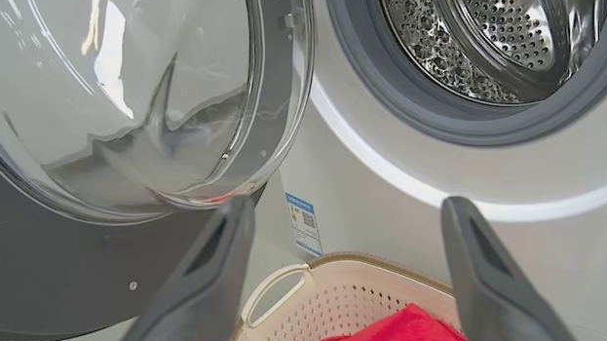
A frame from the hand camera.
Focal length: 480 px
Q: Give me the depth of the spot at pixel (6, 292). Answer in meters. Tell me briefly.
A: 0.307 meters or so.
Q: The spot at pixel (483, 24) or the spot at pixel (196, 123), which one's closer? Tell me briefly.
A: Closer: the spot at pixel (196, 123)
Q: The spot at pixel (481, 286) — depth (meters)? Tell me briefly.
A: Maybe 0.090 meters.
Q: I need to know if the spot at pixel (200, 67) is closer than 0.2 meters to the camera.
A: No.
Q: Depth of the spot at pixel (130, 30) from the viewer (meters)? Tell me briefly.
A: About 0.335 meters.
